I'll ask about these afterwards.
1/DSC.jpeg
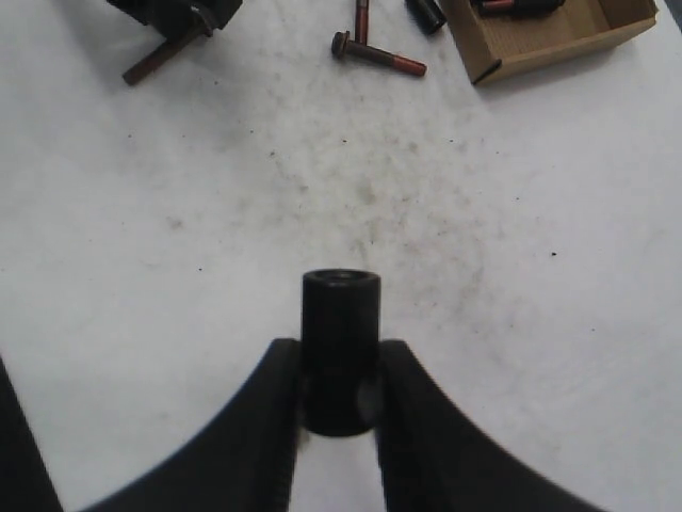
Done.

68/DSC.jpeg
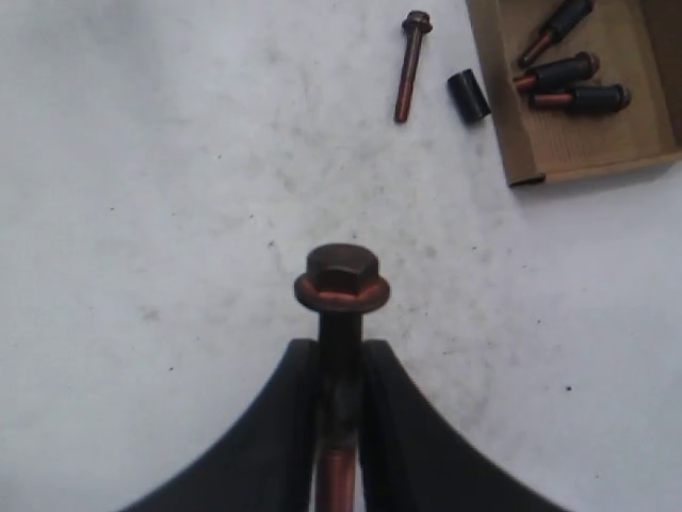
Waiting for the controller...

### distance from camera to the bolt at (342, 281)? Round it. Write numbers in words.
Ten centimetres.

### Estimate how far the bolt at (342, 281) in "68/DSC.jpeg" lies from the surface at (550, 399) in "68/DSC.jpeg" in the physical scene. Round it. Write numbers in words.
Thirty-one centimetres.

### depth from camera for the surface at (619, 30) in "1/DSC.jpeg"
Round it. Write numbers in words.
Forty centimetres.

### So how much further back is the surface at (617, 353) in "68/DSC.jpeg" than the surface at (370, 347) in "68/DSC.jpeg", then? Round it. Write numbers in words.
Twenty-six centimetres.

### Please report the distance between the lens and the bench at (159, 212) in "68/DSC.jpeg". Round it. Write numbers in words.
Thirty-one centimetres.

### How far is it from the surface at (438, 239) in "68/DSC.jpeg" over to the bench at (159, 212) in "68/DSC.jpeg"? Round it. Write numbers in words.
Eighteen centimetres.

